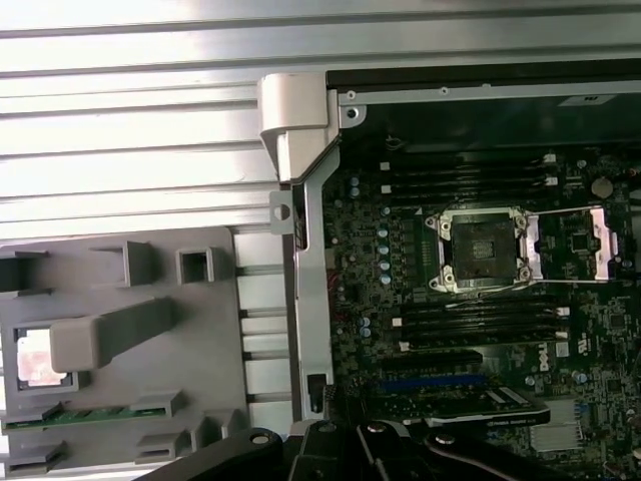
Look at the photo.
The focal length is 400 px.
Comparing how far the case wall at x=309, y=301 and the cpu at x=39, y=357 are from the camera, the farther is the cpu.
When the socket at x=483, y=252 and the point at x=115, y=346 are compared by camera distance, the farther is the socket at x=483, y=252.
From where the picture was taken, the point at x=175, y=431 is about 361 millimeters away.
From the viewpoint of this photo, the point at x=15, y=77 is 375 millimeters away.
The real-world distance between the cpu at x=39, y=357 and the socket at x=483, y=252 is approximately 405 millimeters.
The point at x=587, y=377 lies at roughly 358 millimeters from the camera.
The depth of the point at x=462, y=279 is 356 millimeters.
